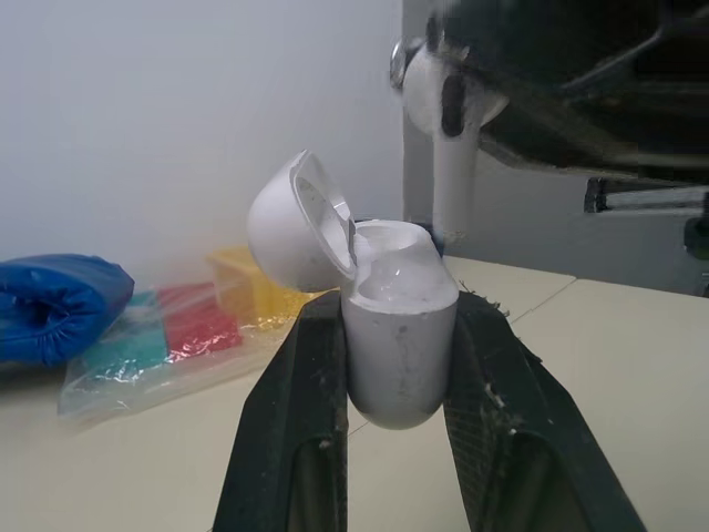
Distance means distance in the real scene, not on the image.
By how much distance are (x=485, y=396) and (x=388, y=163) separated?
863 millimetres

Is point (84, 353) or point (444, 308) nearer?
point (444, 308)

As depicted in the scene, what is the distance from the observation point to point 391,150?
0.891 m

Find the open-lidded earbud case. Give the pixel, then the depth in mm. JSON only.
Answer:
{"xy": [399, 334], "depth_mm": 71}

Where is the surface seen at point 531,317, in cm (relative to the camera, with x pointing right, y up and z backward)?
(20.3, -5.9, -50.1)

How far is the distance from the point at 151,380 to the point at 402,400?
0.335m

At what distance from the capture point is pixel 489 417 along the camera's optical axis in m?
0.061

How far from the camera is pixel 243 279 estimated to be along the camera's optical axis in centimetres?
47.8

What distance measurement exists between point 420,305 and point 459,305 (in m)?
0.012

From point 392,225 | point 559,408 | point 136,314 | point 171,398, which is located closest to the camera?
point 559,408

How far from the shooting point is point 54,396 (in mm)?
369

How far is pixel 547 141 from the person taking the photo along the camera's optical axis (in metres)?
0.068

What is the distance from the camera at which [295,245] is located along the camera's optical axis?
2.81 inches

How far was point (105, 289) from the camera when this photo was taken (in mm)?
385

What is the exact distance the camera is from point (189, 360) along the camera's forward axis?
0.376m

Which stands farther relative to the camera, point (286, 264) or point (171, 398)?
point (171, 398)

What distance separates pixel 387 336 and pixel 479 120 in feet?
0.116

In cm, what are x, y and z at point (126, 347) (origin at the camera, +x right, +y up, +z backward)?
(-19.8, -7.1, -37.8)
